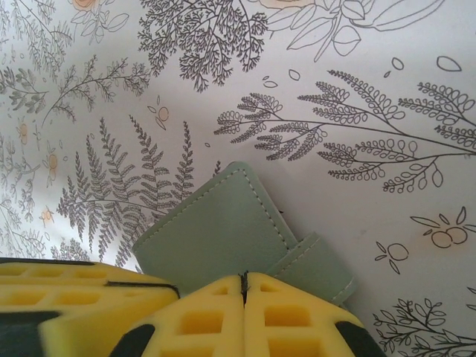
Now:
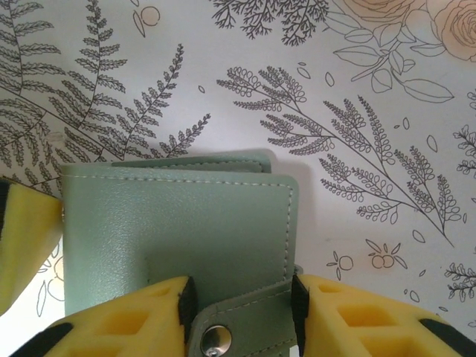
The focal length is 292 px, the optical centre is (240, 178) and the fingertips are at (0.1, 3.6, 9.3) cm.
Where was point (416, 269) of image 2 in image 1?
out of view
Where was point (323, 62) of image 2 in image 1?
[282, 63]
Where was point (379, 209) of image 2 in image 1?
[411, 175]
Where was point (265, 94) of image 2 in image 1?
[249, 122]
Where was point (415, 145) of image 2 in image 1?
[423, 80]
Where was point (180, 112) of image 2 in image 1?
[201, 169]
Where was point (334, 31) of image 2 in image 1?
[279, 31]
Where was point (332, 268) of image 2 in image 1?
[382, 261]
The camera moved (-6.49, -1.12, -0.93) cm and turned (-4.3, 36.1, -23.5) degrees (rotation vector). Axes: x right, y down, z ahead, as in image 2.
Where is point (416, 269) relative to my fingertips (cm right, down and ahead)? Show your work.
Same point in image 1: out of view, so can't triangulate
Depth by eye ~ 11.3 cm
Right of the camera = (x - centre x) * depth / focal length = (416 - 240) * 11.3 / 292 = 6.8 cm
Down from the camera = (y - centre y) * depth / focal length = (269 - 178) * 11.3 / 292 = 3.5 cm
From the fingertips = (right, down, depth) - fingertips = (6.8, 3.5, 11.3) - (0.1, 3.6, 9.3) = (6.7, -0.1, 2.0) cm
Between the fingers? no
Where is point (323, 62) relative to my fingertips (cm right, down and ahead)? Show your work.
Same point in image 1: (282, 63)
Lens distortion: small
Corrected for the turn = (282, 63) rotated by (4.3, -36.1, 23.5) degrees = (145, 18)
Shift in x = 145 - 323 = -178 px
Pixels from centre = 145 - 240 = -95 px
Depth = (focal length * move right - pixels from centre * move ahead) / shift = (292 * (-6.49) - (-95) * (-0.93)) / (-178) = (-1895.08 - 88.35) / (-178) = -1983.43 / (-178) = 11.1 cm
Right of the camera = (x - centre x) * depth / focal length = (323 - 240) * 11.1 / 292 = 3.2 cm
Down from the camera = (y - centre y) * depth / focal length = (62 - 178) * 11.1 / 292 = -4.4 cm
From the fingertips = (right, down, depth) - fingertips = (3.2, -4.4, 11.1) - (0.1, 3.6, 9.3) = (3.1, -8.0, 1.8) cm
Between the fingers? no
